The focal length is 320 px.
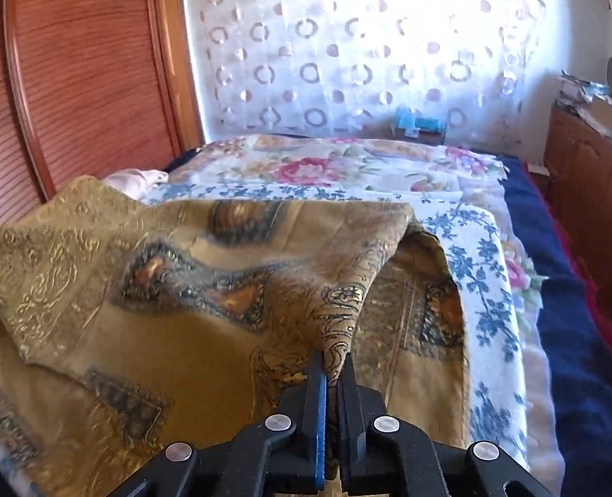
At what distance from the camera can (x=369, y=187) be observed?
3.408ft

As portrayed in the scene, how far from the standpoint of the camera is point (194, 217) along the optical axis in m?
0.349

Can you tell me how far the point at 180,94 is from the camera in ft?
6.434

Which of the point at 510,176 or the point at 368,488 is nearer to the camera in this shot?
the point at 368,488

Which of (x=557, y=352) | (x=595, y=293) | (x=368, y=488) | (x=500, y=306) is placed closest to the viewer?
(x=368, y=488)

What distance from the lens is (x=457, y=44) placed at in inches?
56.89

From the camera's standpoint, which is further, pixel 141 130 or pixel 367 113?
pixel 367 113

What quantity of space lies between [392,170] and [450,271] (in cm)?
92.0

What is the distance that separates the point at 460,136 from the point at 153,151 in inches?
67.31

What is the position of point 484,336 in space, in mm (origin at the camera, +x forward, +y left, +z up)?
(210, -135, -65)

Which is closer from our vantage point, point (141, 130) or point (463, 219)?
point (463, 219)

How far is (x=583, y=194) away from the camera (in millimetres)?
1141

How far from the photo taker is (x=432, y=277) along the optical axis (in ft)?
0.839

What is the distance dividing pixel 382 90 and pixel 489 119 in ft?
2.267

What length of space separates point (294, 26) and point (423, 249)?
1.995 m

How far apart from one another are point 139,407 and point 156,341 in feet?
0.174

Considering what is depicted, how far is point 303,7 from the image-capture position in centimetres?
158.2

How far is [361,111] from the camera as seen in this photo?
190.5 cm

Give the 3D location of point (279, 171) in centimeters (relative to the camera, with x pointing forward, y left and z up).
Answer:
(119.5, 10.3, 29.1)

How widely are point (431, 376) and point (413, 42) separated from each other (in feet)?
6.469

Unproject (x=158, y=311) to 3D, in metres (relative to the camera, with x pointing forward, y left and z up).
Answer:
(0.233, 0.118, -0.048)

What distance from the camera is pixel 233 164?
1.286 metres

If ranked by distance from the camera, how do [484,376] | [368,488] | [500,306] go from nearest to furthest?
[368,488]
[484,376]
[500,306]
